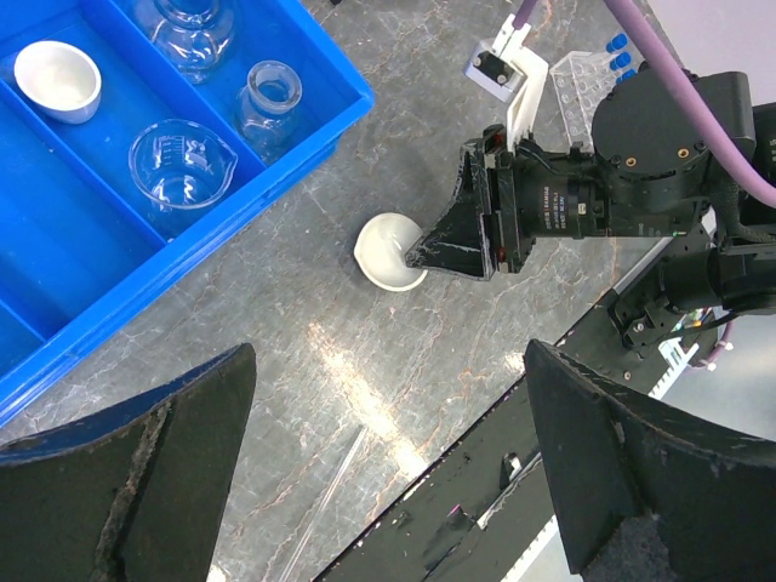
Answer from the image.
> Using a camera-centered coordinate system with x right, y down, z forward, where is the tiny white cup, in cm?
[-21.9, -13.9, 30.6]
